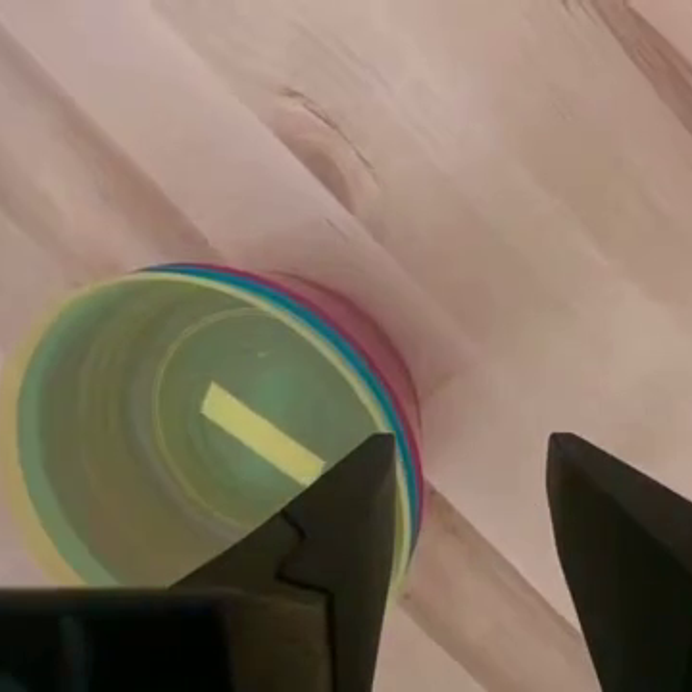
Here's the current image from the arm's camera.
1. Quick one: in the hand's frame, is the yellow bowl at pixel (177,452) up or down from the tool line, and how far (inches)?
1.9 inches down
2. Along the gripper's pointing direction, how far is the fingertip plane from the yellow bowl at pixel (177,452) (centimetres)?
about 8.6 centimetres
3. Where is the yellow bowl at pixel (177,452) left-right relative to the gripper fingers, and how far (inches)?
3.6 inches left
